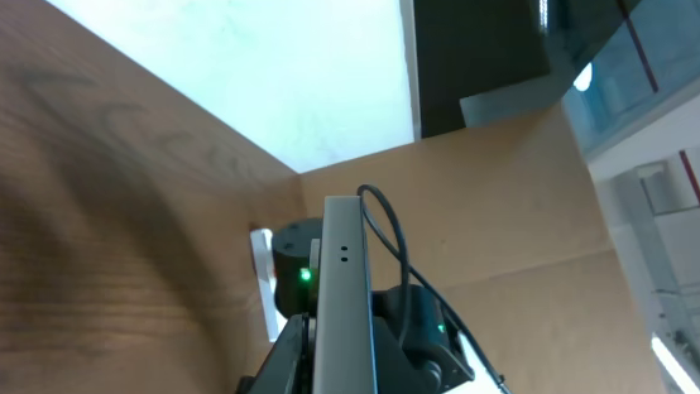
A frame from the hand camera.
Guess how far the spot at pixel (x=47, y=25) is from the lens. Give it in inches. about 16.0 in
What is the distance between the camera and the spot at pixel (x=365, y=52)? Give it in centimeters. about 66.4 cm
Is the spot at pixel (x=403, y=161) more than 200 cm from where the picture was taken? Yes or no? no
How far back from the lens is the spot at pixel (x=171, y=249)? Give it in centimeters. about 52.1 cm
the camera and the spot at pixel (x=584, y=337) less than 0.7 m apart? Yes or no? no
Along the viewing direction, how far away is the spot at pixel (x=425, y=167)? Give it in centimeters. about 116.6 cm
